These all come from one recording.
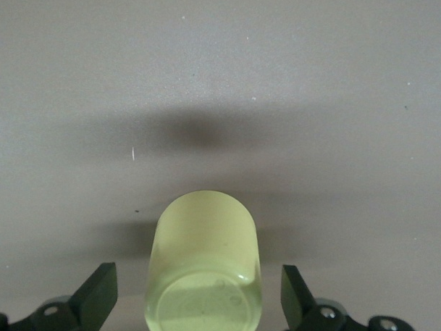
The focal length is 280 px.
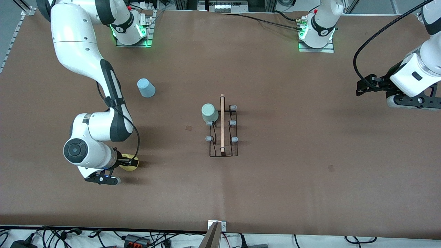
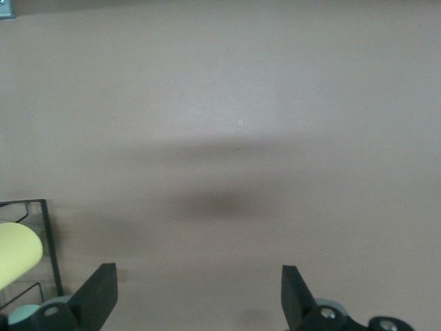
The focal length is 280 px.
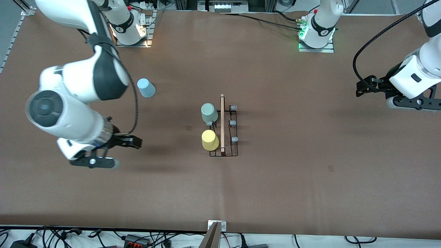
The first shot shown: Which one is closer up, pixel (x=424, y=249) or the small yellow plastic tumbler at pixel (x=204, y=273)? the small yellow plastic tumbler at pixel (x=204, y=273)
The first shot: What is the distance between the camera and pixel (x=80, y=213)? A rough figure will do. about 0.21 metres
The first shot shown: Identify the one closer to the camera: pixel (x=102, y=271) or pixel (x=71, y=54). pixel (x=102, y=271)
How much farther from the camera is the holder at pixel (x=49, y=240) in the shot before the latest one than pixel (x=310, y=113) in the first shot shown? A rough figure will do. 0.26 metres
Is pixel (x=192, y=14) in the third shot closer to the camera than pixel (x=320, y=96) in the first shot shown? no
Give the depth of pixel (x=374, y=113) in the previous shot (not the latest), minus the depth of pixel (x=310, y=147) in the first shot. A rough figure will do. 0.23 metres
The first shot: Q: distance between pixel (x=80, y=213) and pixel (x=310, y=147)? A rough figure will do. about 0.18 metres
